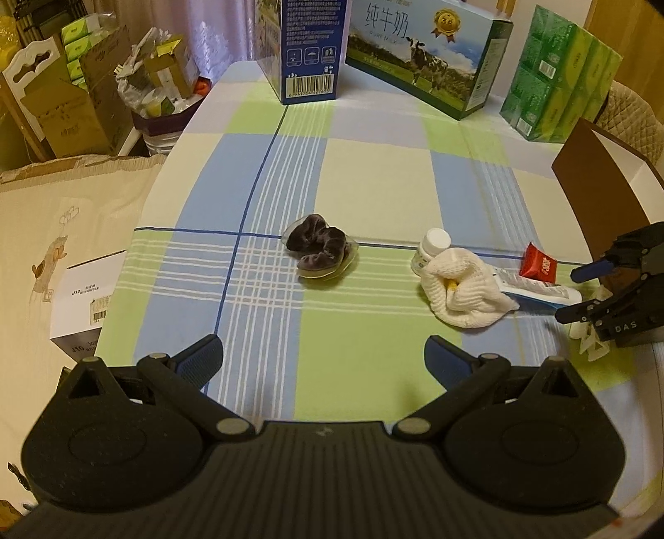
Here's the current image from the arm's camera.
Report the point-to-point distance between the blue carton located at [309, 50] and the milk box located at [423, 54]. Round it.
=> 20 cm
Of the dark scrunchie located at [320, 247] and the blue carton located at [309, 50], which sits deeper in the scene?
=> the blue carton
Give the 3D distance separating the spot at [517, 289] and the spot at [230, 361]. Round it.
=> 27 cm
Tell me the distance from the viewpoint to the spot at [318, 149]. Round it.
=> 39 cm
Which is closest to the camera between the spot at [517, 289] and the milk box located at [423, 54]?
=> the spot at [517, 289]
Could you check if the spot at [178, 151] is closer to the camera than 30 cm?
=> no
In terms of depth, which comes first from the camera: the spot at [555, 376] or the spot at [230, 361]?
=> the spot at [555, 376]
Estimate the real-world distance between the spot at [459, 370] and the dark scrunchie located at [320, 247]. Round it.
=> 19 cm
